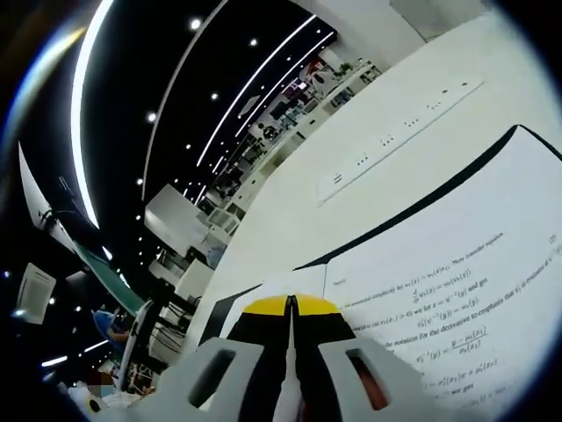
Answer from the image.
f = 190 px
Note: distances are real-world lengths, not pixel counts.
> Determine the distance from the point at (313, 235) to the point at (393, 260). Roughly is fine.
13cm
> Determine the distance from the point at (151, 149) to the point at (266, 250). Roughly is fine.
356cm
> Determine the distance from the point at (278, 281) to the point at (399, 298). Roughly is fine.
16cm
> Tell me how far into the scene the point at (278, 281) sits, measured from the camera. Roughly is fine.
22cm
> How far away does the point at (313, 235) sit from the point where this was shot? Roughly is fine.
23cm
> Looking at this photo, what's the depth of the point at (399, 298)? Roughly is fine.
9cm
